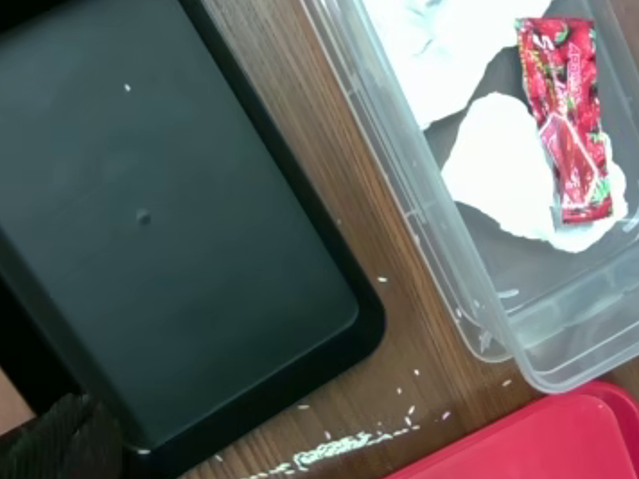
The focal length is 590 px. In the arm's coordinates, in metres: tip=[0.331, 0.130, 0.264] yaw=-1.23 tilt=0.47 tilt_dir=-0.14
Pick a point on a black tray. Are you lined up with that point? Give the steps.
Black tray: pixel (45, 121)
Where the gripper would land: (293, 254)
Error right in the picture ≈ -0.140 m
Error up in the picture ≈ 0.078 m
Picture right, in the arm's axes = (cos(yaw), sin(yaw)) = (cos(-1.23), sin(-1.23)) = (0.334, -0.942)
Picture up, in the arm's axes = (-sin(yaw), cos(yaw)) = (0.942, 0.334)
Move = error right × picture right + error up × picture up = -0.140 × (0.334, -0.942) + 0.078 × (0.942, 0.334) = (0.027, 0.158) m
New position = tip + move = (0.331, 0.130) + (0.027, 0.158) = (0.358, 0.288) m
Length of the move = √(0.027² + 0.158²) = 0.160 m
Lined up (within 0.02 m)? 0.160 ≥ 0.02, so no
